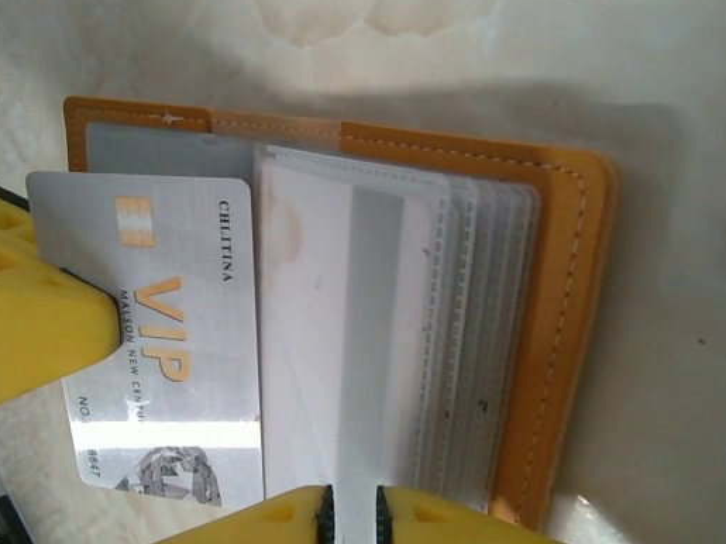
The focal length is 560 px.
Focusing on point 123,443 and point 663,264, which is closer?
point 663,264

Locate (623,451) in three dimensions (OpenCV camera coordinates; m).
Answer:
(0.041, 0.028, 0.087)

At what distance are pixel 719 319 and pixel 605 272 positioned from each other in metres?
0.02

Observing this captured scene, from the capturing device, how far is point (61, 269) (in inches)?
5.12

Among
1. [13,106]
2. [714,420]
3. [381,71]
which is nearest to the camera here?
[714,420]

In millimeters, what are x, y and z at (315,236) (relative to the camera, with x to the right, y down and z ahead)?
(-9, -7, 104)

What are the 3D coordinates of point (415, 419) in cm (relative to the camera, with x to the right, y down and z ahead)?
(0.9, 2.5, 9.1)

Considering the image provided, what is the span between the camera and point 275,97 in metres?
0.13

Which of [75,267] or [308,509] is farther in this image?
[75,267]

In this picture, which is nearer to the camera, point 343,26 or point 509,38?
point 509,38

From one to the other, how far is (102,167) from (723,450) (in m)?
0.15

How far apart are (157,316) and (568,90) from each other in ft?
0.32

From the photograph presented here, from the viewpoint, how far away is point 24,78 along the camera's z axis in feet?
0.85

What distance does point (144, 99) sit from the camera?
18.0cm

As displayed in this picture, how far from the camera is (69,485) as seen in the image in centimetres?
32.0

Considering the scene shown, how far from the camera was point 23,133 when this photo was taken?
0.904 ft

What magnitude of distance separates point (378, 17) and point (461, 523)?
3.57 inches

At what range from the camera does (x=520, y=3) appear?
8.9cm

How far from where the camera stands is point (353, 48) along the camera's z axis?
0.12 meters

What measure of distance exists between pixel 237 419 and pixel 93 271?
0.05m

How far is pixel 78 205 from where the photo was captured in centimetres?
12.5

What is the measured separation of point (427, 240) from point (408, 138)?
2.7 centimetres

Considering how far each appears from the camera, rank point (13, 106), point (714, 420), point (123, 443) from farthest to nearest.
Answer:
point (13, 106) → point (123, 443) → point (714, 420)
